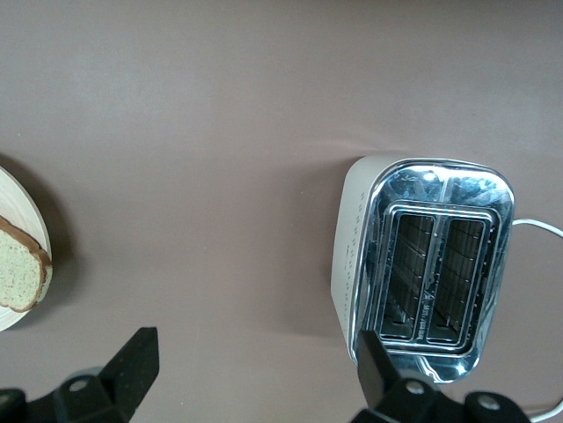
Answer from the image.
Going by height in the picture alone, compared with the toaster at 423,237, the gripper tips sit lower.
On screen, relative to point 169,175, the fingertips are lower.
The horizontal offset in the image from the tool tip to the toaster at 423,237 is 6 inches to the right.
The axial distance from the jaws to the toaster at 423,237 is 8 inches.
